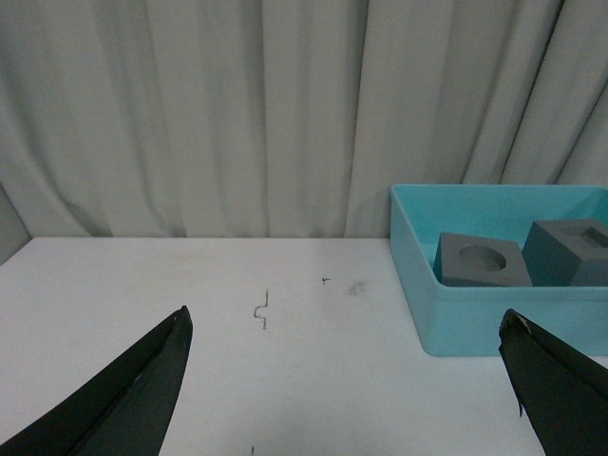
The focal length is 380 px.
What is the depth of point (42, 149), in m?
0.530
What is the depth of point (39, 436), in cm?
6.0
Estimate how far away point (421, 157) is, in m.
0.528
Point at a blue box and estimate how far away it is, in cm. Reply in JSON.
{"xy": [457, 318], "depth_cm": 37.5}
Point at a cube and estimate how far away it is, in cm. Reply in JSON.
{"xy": [467, 260], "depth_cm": 43.7}
